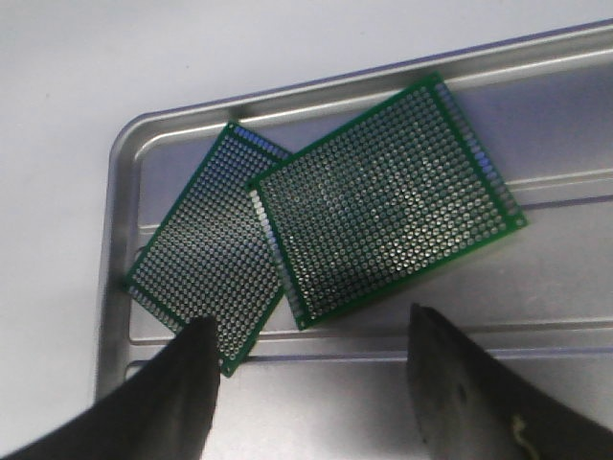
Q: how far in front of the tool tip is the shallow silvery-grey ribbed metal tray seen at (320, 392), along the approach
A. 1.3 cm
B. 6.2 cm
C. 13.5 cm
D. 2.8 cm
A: D. 2.8 cm
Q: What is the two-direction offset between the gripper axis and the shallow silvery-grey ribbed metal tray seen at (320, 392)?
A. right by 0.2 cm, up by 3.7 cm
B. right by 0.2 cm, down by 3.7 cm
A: B. right by 0.2 cm, down by 3.7 cm
